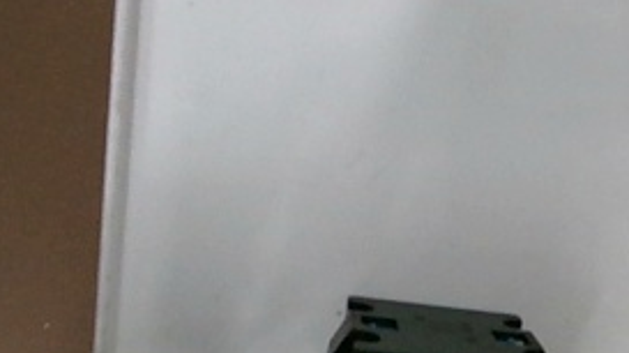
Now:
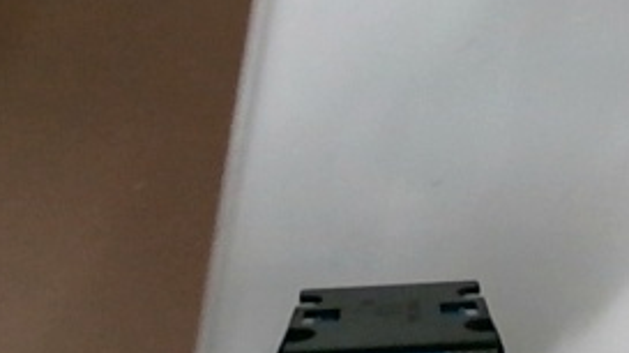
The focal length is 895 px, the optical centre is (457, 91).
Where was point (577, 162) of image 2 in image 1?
[507, 268]
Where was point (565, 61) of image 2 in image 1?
[481, 161]
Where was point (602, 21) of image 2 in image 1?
[516, 115]
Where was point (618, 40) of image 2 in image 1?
[536, 132]
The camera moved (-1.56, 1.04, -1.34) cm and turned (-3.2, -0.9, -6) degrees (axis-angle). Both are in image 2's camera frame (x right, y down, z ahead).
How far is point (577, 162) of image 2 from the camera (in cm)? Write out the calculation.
Same point in image 1: (507, 268)
Lens distortion: small
Without the rotation = (507, 268) rotated by (3.2, 0.9, 6) degrees = (505, 222)
Parallax in x = 505 − 577 = -72 px
Pixels from centre = 505 − 457 = 48 px
Depth = (focal length × move right − pixels from centre × move ahead) ÷ parallax = (895 × (-1.56) − 48 × (-1.34)) ÷ (-72) = (-1396.2 − (-64.32)) ÷ (-72) = -1331.88 ÷ (-72) = 18.5 cm
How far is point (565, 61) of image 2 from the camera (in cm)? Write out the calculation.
Same point in image 1: (481, 161)
Lens distortion: small
Without the rotation = (481, 161) rotated by (3.2, 0.9, 6) degrees = (490, 114)
Parallax in x = 490 − 565 = -75 px
Pixels from centre = 490 − 457 = 33 px
Depth = (focal length × move right − pixels from centre × move ahead) ÷ parallax = (895 × (-1.56) − 33 × (-1.34)) ÷ (-75) = (-1396.2 − (-44.22)) ÷ (-75) = -1351.98 ÷ (-75) = 18.0 cm
